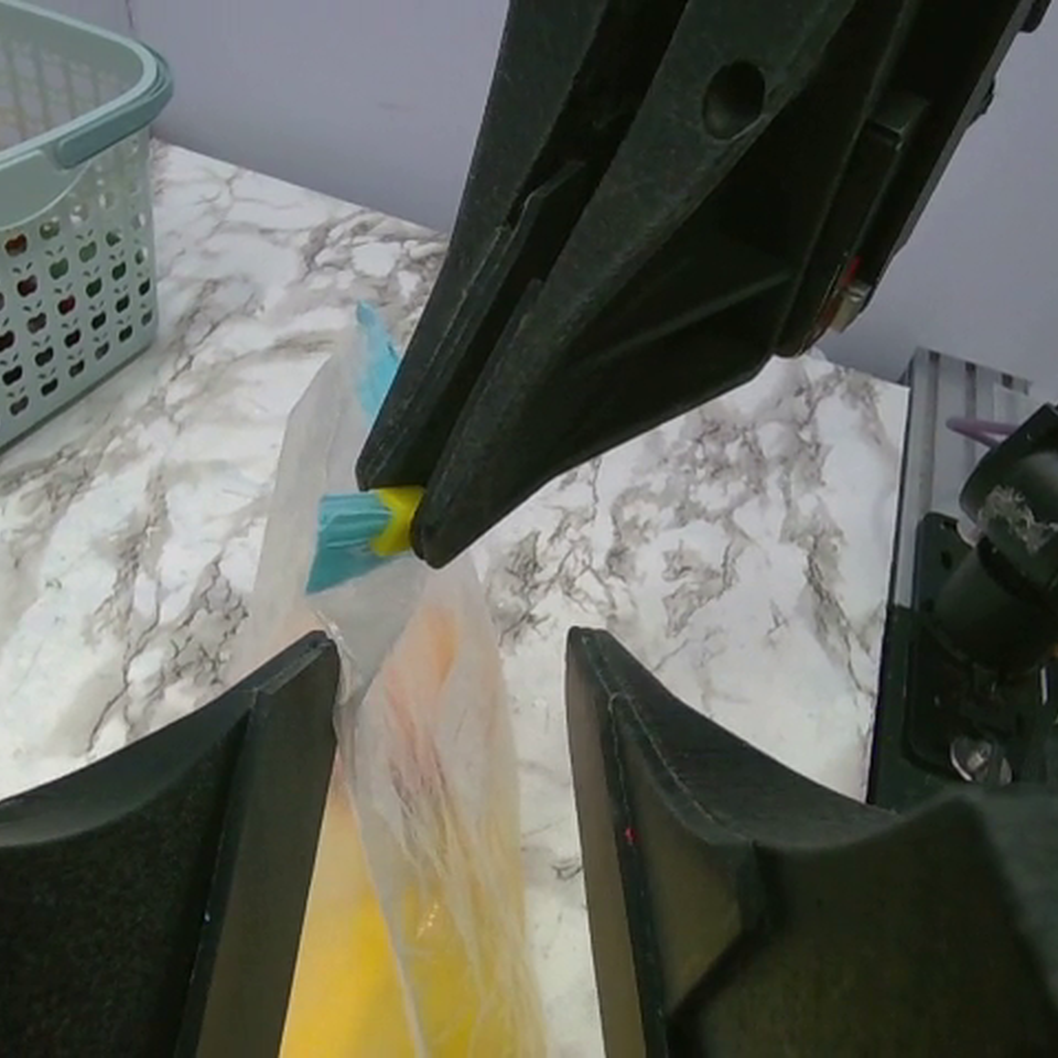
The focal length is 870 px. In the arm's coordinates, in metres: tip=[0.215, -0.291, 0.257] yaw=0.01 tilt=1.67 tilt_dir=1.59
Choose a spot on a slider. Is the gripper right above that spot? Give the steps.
Slider: pixel (393, 514)
Where the gripper would land: (392, 1053)
Offset right in the picture ≈ -0.012 m
Offset up in the picture ≈ 0.008 m
Picture right, in the arm's axes = (cos(yaw), sin(yaw)) = (cos(0.01), sin(0.01)) = (1.000, 0.010)
Picture up, in the arm's axes = (-sin(yaw), cos(yaw)) = (-0.010, 1.000)
Move = offset right * picture right + offset up * picture up = -0.012 * (1.000, 0.010) + 0.008 * (-0.010, 1.000) = (-0.012, 0.008) m
Goal = tip + move = (0.215, -0.291) + (-0.012, 0.008) = (0.203, -0.283) m
Length of the move = sqrt((-0.012)^2 + 0.008^2) = 0.014 m
Lined up (within 0.02 m)? 0.014 < 0.02, so yes
